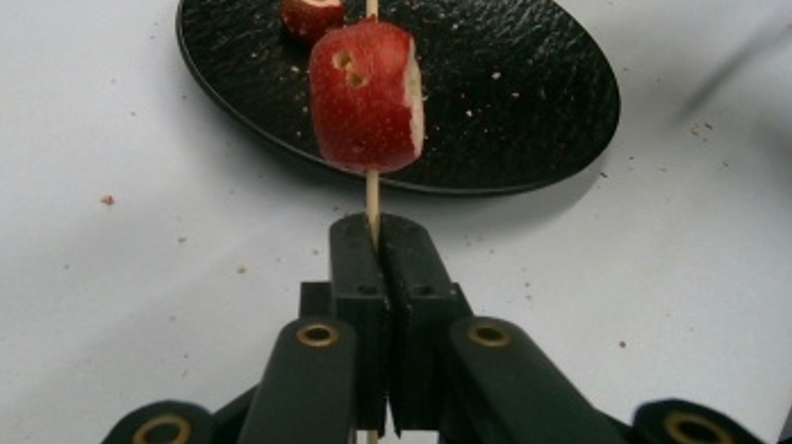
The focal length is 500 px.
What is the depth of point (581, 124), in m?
0.216
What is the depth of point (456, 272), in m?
0.180
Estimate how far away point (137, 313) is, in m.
0.154
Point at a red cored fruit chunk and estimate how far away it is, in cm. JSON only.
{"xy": [365, 96], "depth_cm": 7.9}
